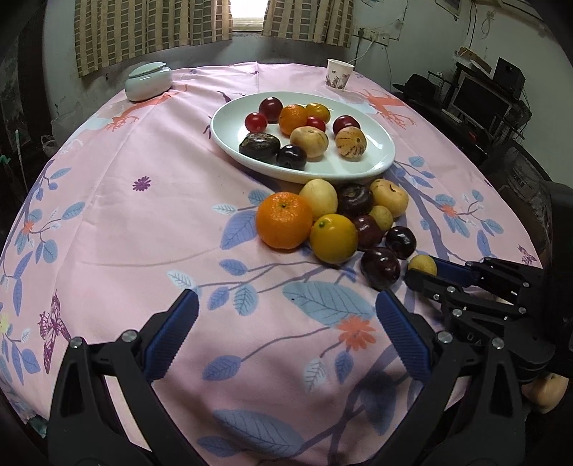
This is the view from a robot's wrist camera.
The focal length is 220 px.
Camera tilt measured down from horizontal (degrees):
53
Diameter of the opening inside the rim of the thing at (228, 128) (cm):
24.0
